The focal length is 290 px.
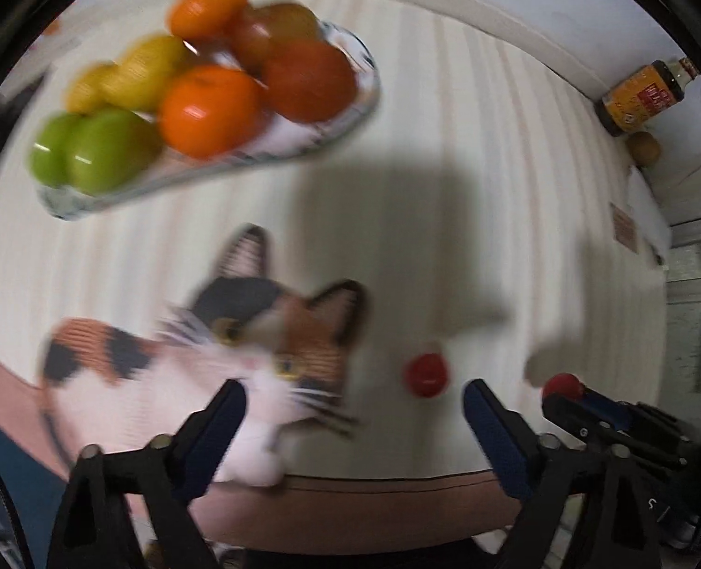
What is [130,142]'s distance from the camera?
0.375 feet

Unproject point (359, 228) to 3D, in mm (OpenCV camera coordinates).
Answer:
(6, -35, 175)

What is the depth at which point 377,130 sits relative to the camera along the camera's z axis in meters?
0.184

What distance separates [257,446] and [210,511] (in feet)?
0.247

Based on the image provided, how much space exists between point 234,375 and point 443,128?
9.02 inches

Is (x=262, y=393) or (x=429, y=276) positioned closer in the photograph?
(x=262, y=393)

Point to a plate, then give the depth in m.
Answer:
(351, 118), 0.161 m

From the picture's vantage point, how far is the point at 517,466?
0.200 feet

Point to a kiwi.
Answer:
[645, 147]

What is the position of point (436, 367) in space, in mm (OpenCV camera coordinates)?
(51, 48, 158)

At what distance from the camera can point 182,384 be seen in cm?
14.7

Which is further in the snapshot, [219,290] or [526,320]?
[526,320]

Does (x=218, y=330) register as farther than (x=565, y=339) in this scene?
No

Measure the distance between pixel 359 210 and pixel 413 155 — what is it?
0.060 m

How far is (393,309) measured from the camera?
173 millimetres

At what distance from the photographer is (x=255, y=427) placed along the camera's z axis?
15.3 cm

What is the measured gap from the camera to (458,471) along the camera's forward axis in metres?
0.171

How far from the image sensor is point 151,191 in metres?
0.148

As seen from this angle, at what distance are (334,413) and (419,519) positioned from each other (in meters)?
0.120

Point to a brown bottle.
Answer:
(642, 99)
